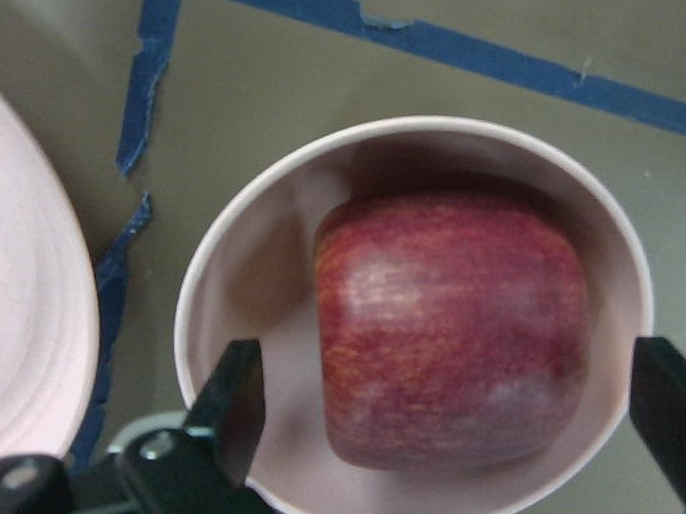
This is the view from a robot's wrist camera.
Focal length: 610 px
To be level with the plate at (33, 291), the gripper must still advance 30 millimeters.
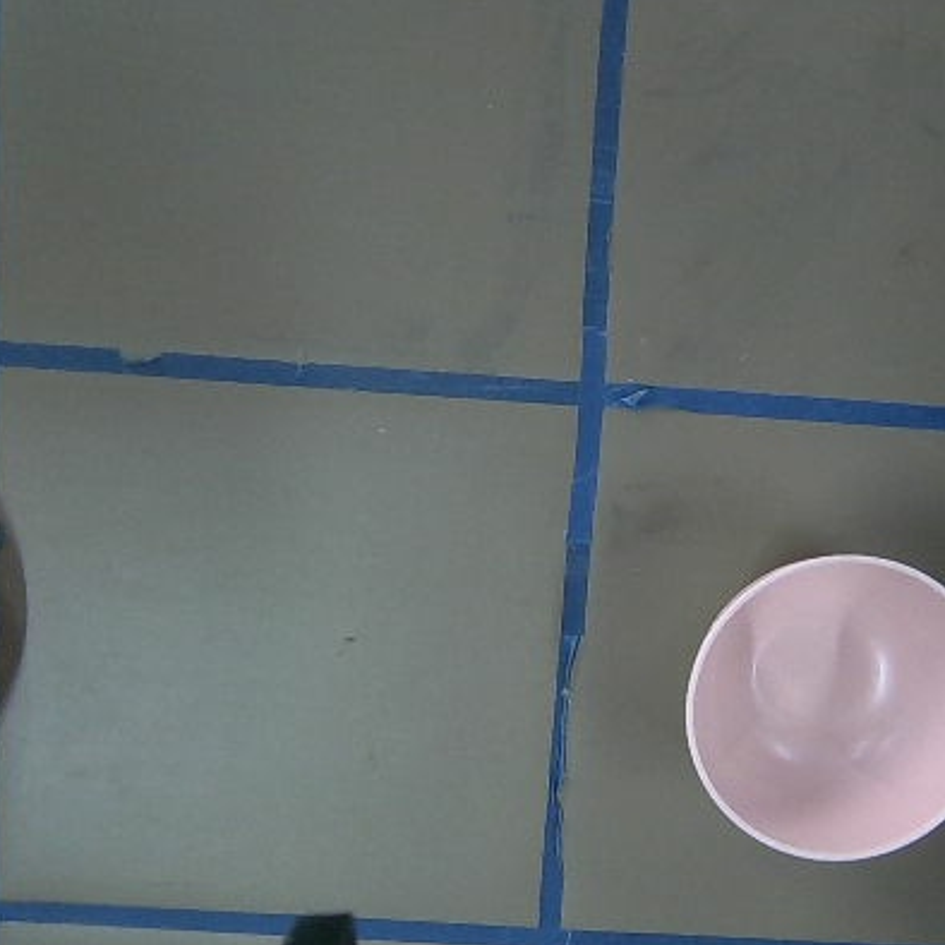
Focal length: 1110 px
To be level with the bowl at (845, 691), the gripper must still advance 311 millimeters.
